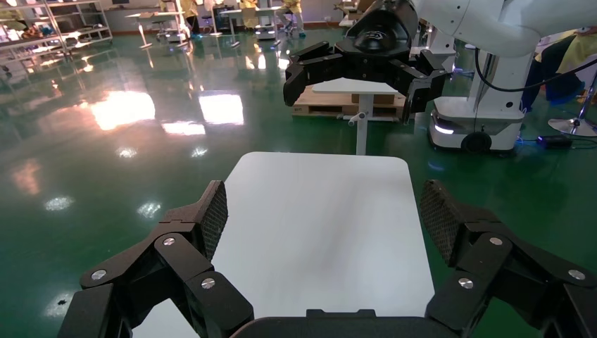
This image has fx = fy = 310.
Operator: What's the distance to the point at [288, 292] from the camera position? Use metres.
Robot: About 0.567m
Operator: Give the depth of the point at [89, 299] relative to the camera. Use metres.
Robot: About 0.084m
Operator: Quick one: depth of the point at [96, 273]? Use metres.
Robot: About 0.096m
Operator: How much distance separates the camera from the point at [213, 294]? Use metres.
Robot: About 0.085m
